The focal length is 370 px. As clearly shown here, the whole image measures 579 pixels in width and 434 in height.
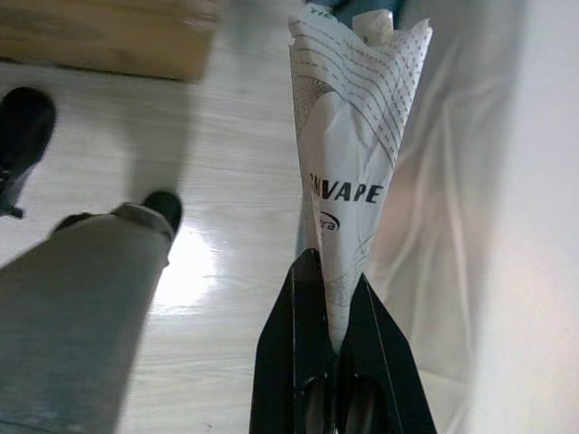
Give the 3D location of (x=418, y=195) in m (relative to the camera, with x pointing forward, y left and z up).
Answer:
(0.319, -0.110, 0.019)

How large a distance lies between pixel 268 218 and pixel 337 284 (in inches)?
22.42

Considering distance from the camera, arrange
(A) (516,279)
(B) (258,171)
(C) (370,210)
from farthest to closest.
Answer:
(B) (258,171), (A) (516,279), (C) (370,210)

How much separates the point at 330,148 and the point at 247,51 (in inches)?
22.09

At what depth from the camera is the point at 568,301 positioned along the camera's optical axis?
243 mm

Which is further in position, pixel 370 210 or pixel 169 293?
pixel 169 293

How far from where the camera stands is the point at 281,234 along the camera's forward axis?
0.645 m

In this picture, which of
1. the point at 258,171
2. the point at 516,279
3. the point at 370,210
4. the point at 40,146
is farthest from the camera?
the point at 258,171

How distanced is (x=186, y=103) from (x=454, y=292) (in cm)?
46.2

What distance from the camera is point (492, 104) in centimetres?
26.9

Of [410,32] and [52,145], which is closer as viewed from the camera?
[410,32]

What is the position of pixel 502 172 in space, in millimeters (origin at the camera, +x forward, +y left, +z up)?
(257, -147, 31)

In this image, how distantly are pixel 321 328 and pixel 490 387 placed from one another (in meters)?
0.247

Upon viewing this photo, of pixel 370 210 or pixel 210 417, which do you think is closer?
pixel 370 210

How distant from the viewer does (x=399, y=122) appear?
0.073 m

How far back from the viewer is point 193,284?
2.083 ft

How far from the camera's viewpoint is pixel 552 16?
24.5 centimetres

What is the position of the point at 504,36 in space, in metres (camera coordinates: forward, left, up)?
(0.272, -0.158, 0.133)

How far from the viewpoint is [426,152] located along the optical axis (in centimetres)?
31.7

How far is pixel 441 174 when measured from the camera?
299 mm

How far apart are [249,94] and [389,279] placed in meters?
0.381

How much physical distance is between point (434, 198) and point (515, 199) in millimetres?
64

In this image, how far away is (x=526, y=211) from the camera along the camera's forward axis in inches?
9.69
